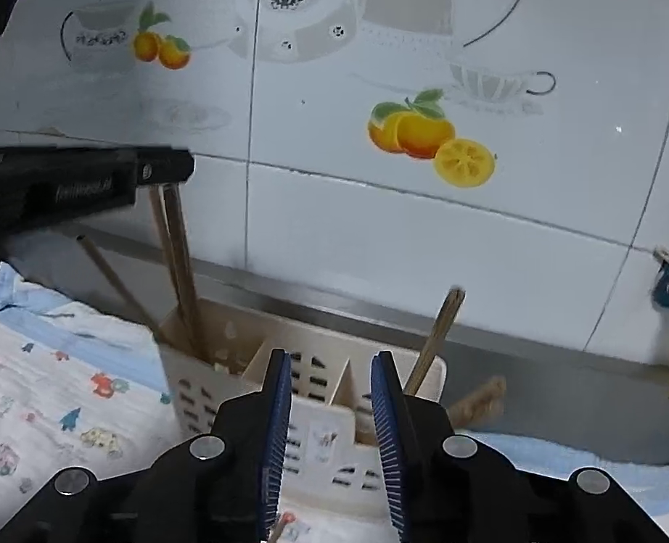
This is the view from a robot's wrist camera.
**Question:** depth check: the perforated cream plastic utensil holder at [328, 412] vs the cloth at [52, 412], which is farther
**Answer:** the cloth

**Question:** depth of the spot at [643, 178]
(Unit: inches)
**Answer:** approx. 11.0 in

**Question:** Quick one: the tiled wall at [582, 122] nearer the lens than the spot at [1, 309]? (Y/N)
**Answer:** Y

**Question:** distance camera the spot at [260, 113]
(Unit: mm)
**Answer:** approx. 345 mm

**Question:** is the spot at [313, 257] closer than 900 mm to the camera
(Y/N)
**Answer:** Y

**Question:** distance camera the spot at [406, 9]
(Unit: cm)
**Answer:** approx. 27.6 cm

